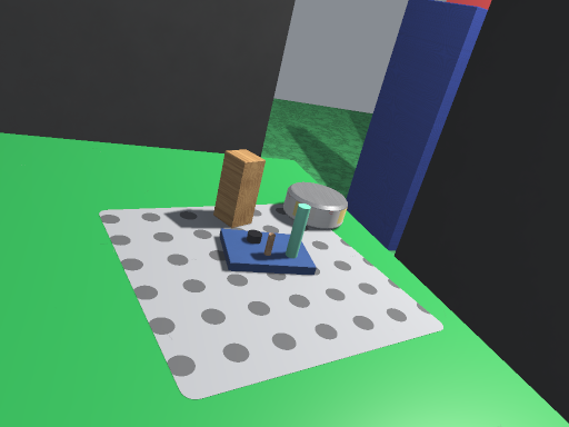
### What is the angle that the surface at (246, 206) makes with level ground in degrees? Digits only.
90

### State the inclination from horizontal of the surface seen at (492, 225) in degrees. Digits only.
90

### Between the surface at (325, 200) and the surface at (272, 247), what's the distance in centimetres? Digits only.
12.9

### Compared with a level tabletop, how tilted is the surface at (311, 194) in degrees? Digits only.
0

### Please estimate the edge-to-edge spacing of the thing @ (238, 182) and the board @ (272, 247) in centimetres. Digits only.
2.1

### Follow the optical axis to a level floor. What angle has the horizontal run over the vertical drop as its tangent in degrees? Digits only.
66

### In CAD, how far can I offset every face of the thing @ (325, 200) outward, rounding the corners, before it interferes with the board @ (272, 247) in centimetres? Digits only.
4.7

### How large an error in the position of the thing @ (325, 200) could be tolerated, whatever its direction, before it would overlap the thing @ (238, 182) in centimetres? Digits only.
6.1

